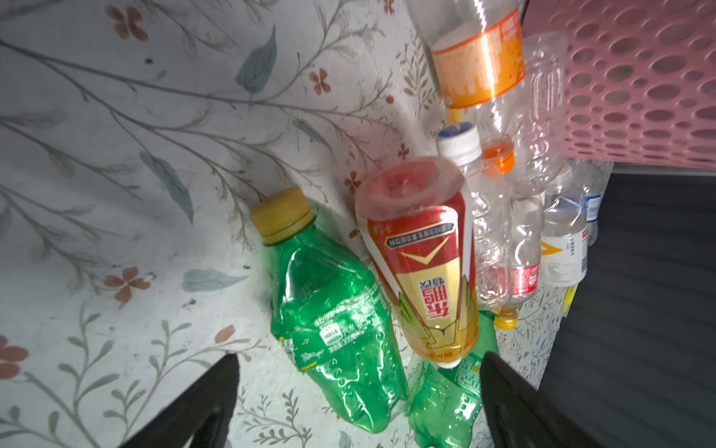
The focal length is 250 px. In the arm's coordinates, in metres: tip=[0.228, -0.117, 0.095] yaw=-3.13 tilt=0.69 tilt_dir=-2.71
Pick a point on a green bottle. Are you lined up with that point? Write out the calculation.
Green bottle: pixel (332, 325)
Spot straight below the gripper: (296, 307)
Error right in the image ≈ 0.018 m
Error up in the image ≈ -0.013 m
Image right, in the arm's axes = (cos(yaw), sin(yaw)) = (cos(-3.13), sin(-3.13)) = (-1.000, -0.012)
Image up, in the arm's axes = (-sin(yaw), cos(yaw)) = (0.012, -1.000)
Move = error right × image right + error up × image up = 0.018 × (-1.000, -0.012) + (-0.013) × (0.012, -1.000) = (-0.018, 0.013) m
Goal = tip + move = (0.228, -0.117) + (-0.018, 0.013) = (0.210, -0.104) m
Distance to move = √((-0.018)² + 0.013²) = 0.022 m
Lined up (within 0.02 m)? 0.022 ≥ 0.02, so no
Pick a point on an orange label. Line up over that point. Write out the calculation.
Orange label: pixel (481, 66)
Spot straight below the gripper: (296, 307)
Error right in the image ≈ 0.129 m
Error up in the image ≈ 0.133 m
Image right, in the arm's axes = (cos(yaw), sin(yaw)) = (cos(-3.13), sin(-3.13)) = (-1.000, -0.012)
Image up, in the arm's axes = (-sin(yaw), cos(yaw)) = (0.012, -1.000)
Move = error right × image right + error up × image up = 0.129 × (-1.000, -0.012) + 0.133 × (0.012, -1.000) = (-0.127, -0.135) m
Goal = tip + move = (0.228, -0.117) + (-0.127, -0.135) = (0.101, -0.252) m
Distance to move = √((-0.127)² + (-0.135)²) = 0.185 m
Lined up to begin with (within 0.02 m)? 0.185 ≥ 0.02, so no
